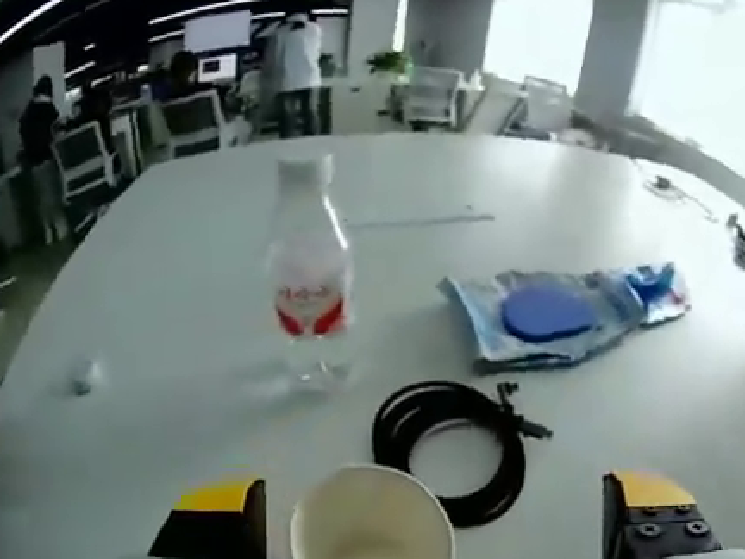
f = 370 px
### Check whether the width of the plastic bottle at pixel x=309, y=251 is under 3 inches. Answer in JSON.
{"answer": true}

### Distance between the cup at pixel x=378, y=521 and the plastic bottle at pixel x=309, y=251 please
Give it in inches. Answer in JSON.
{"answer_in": 6.1}

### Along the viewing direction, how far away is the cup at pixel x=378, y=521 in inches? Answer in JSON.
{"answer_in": 6.5}

